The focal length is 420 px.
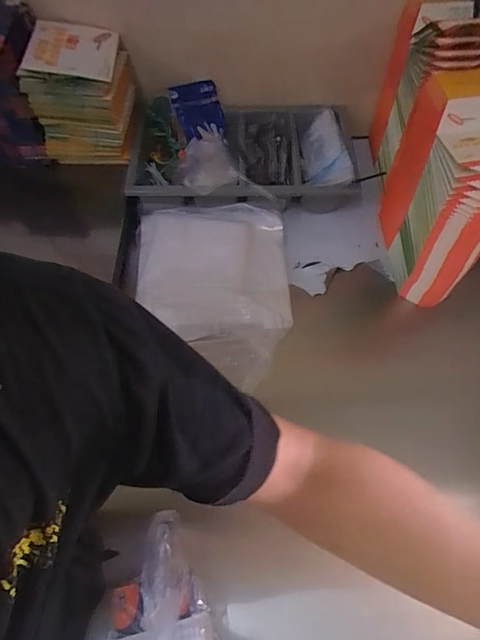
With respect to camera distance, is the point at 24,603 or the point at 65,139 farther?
the point at 65,139

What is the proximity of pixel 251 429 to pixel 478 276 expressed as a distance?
0.706 meters

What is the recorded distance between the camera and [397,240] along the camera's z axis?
2.896 ft

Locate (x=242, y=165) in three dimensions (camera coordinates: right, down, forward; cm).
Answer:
(0.5, -34.8, 95.2)

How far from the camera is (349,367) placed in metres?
0.973

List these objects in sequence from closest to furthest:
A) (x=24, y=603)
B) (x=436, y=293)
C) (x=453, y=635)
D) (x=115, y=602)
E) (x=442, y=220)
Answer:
(x=24, y=603) < (x=115, y=602) < (x=442, y=220) < (x=436, y=293) < (x=453, y=635)

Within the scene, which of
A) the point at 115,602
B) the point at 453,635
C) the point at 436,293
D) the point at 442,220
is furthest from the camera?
the point at 453,635

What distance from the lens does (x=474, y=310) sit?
83.2 cm

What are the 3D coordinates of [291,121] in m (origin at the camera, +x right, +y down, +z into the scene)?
(0.116, -0.446, 0.950)

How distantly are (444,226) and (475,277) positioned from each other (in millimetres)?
218

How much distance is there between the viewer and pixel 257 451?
304mm

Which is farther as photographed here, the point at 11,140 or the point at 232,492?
the point at 11,140

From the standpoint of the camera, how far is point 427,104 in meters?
0.716

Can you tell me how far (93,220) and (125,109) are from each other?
26.3cm

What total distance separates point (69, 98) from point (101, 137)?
0.096 meters

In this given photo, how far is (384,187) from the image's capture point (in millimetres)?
879

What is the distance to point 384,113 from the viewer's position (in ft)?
3.281

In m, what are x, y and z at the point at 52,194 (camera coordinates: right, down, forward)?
(-0.431, -0.288, 0.972)

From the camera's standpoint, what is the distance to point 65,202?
3.178 feet

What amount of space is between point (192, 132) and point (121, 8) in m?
0.313

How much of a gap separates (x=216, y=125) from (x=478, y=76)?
56.5 centimetres

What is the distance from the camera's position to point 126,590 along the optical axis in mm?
571
